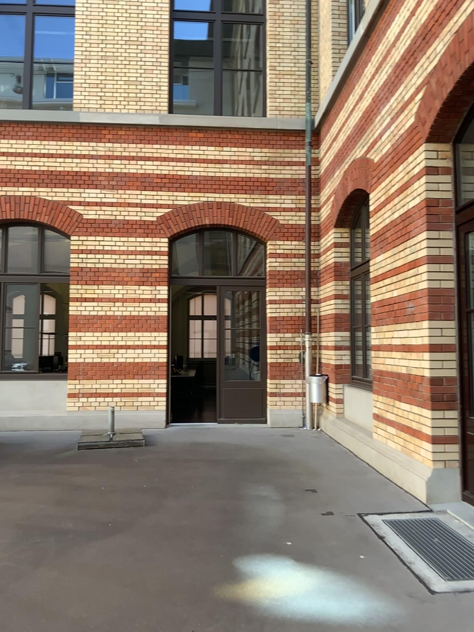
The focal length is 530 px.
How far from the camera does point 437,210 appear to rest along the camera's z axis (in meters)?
4.66

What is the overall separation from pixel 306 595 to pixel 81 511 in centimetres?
217

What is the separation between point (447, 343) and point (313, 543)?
6.70ft

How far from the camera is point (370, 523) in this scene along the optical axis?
3955 mm

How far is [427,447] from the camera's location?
4750 mm

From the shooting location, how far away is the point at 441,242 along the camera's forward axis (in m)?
4.59

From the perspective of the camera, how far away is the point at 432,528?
152 inches

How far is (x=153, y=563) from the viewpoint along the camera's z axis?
10.9 feet

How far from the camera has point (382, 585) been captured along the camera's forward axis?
297cm

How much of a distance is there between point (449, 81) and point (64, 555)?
14.8 ft

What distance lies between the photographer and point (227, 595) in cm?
289

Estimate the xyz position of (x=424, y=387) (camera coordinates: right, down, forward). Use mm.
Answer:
(1695, 667, 4785)

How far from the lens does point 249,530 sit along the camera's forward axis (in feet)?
12.6

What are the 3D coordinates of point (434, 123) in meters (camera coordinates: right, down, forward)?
(1.72, -1.67, 4.61)

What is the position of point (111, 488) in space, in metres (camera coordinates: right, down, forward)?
(-1.18, 1.62, 4.90)
